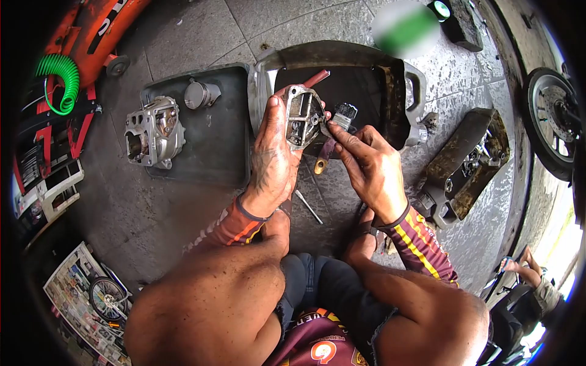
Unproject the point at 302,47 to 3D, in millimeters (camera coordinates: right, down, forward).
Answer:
(1, -231, 262)

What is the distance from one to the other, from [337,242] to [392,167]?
1.130ft

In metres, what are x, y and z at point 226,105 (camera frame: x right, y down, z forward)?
(-0.171, -0.175, 0.379)

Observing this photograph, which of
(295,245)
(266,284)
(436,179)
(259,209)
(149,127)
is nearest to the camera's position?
(266,284)

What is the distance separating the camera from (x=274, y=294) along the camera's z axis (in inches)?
6.72

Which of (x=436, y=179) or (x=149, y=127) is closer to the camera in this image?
(x=149, y=127)

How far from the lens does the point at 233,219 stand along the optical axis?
23.4 cm

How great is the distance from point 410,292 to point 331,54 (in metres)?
0.40

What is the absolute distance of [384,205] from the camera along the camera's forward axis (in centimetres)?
23.0

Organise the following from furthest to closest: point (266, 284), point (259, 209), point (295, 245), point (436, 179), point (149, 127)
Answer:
point (295, 245) → point (436, 179) → point (149, 127) → point (259, 209) → point (266, 284)

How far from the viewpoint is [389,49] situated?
31.6cm

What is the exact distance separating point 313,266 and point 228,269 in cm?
25.1

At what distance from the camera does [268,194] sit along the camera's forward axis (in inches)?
8.41

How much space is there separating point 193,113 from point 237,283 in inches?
16.38

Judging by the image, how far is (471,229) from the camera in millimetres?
461

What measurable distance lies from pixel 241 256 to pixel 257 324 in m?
0.09

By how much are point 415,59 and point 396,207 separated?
1.186 feet

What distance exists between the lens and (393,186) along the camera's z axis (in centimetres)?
22.3

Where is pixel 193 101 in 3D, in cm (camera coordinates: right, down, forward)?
(-24.3, -17.9, 34.1)

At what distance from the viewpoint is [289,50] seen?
0.27 m

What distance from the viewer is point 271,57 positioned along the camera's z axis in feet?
0.93

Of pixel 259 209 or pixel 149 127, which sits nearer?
pixel 259 209
